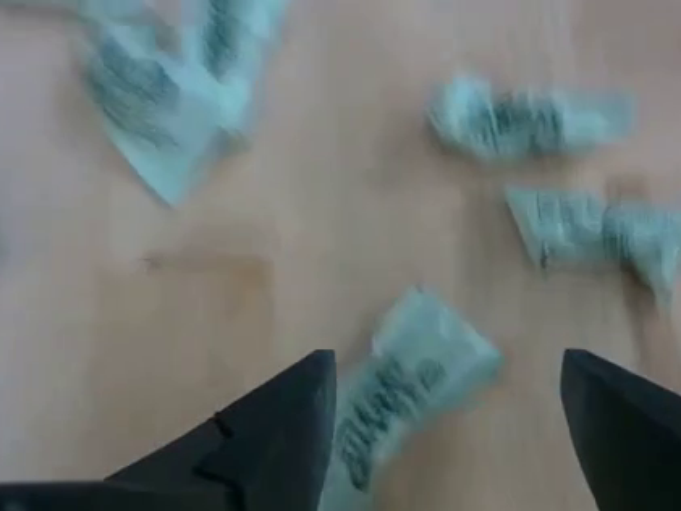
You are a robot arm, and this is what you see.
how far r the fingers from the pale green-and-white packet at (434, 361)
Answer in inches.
0.5 inches

